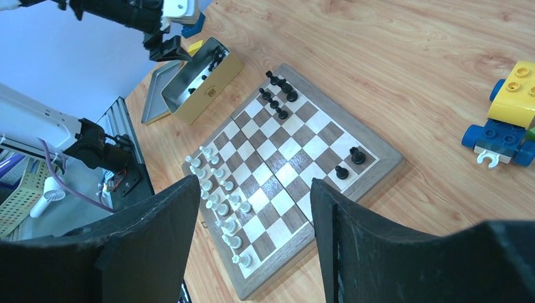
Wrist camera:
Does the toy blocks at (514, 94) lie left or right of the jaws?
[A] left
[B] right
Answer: [B]
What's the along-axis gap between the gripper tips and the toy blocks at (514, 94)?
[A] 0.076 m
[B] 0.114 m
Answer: [B]
